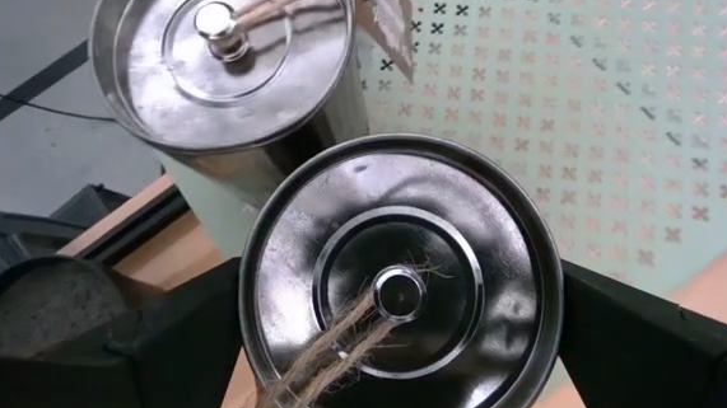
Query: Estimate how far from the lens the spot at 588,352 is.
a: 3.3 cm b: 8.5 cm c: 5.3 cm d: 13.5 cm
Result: b
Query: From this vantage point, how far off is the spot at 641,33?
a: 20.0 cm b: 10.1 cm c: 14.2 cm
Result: a
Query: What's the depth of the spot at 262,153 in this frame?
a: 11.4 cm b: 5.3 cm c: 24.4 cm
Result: a
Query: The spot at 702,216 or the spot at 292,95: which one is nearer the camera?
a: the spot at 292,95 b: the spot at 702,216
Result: a
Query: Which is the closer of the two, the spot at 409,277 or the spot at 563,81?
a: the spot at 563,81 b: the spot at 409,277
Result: b
